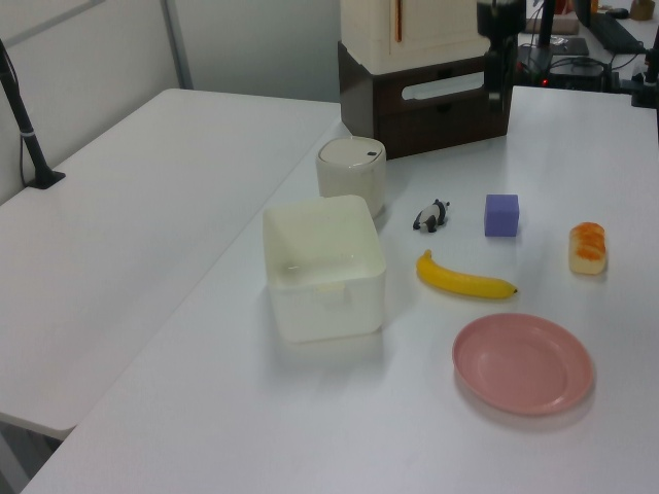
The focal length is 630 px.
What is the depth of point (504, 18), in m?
0.945
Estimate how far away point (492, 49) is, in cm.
97.8
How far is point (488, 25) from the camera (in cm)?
96.0
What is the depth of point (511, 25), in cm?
95.2
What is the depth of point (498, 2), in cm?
93.9
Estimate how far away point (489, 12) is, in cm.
94.8
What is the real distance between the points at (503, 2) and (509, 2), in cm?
1.0
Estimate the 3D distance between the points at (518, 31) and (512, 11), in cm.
3.4
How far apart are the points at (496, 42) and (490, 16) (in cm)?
4.0
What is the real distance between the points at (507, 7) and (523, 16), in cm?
3.4
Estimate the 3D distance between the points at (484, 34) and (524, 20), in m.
0.063
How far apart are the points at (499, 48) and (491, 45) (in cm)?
1.4
